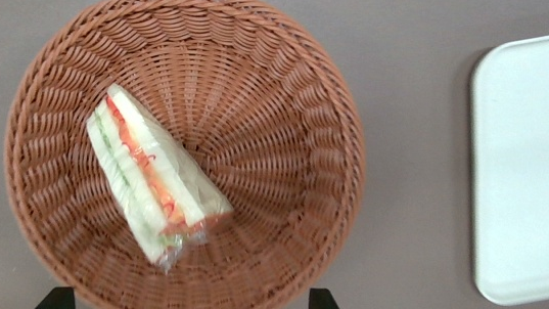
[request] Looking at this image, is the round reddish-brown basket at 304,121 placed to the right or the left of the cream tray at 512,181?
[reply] left
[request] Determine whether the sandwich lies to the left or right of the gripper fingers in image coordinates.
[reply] left
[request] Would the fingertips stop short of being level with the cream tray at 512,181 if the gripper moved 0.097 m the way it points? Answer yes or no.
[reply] yes
